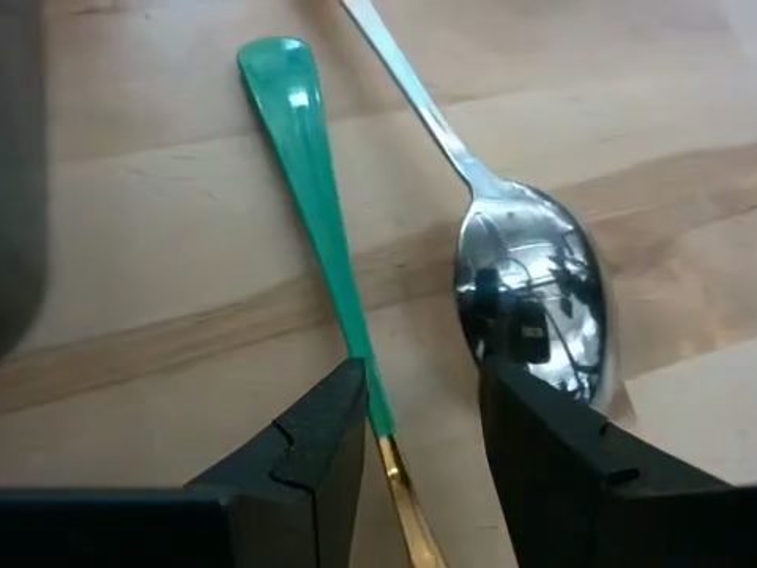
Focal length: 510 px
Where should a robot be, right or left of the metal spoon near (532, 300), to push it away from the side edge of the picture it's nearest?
right

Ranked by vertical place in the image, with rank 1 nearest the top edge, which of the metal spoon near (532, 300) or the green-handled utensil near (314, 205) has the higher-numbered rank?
the metal spoon

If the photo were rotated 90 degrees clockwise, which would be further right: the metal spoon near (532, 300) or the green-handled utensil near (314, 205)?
the green-handled utensil

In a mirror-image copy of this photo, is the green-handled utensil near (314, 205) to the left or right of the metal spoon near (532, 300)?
right

